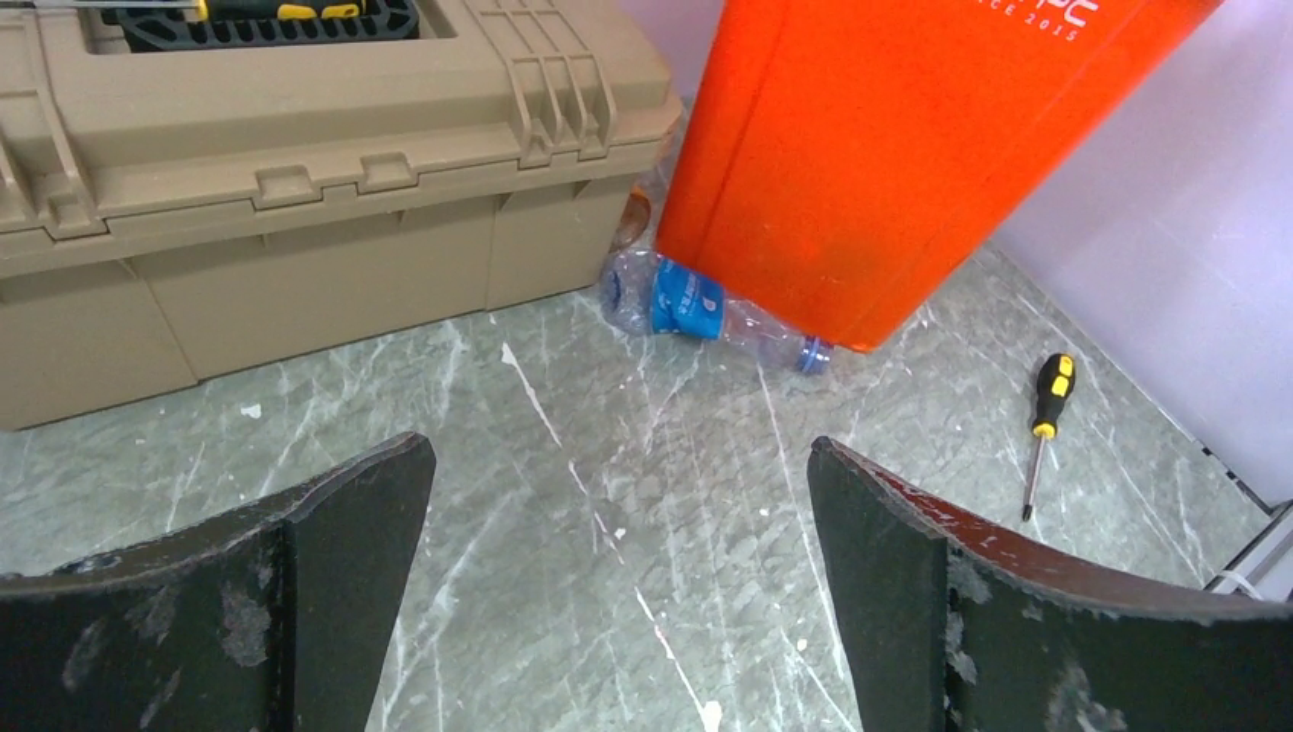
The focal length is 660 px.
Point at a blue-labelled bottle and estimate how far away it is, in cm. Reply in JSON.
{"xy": [657, 298], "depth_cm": 53.2}
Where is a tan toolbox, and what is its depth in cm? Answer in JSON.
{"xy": [276, 202], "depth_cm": 32.1}
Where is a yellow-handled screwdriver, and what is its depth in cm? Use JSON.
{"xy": [1057, 380], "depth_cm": 62.0}
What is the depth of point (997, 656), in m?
0.070
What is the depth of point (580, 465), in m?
0.475
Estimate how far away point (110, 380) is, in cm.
38.9
